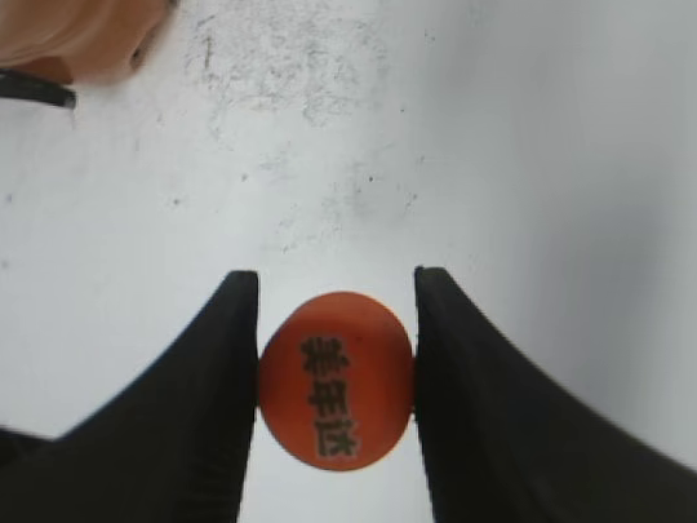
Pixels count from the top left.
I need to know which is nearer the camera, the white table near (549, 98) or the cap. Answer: cap
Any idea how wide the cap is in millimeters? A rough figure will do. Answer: 27
